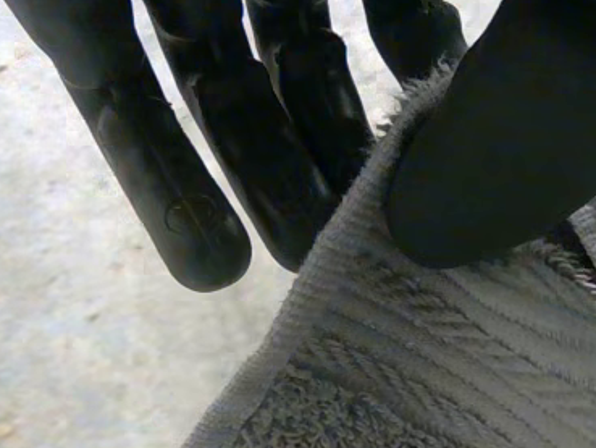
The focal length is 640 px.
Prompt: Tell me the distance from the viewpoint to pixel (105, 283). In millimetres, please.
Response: 729

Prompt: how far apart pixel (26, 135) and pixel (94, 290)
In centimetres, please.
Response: 19.1

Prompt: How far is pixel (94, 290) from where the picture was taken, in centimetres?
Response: 72.4

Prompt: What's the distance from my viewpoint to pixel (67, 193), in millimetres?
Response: 749

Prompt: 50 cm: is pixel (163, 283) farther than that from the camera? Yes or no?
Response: Yes

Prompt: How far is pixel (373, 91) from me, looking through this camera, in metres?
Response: 0.879

